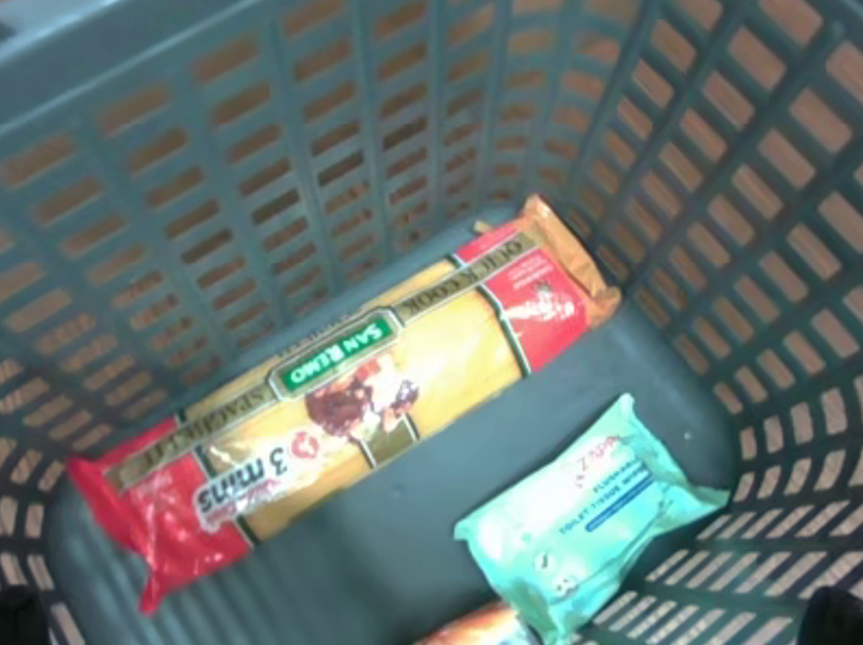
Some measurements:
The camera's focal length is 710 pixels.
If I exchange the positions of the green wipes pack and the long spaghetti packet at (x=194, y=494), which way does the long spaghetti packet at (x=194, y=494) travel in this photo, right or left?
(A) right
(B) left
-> A
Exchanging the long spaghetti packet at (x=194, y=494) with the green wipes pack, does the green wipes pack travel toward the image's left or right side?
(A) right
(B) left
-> B
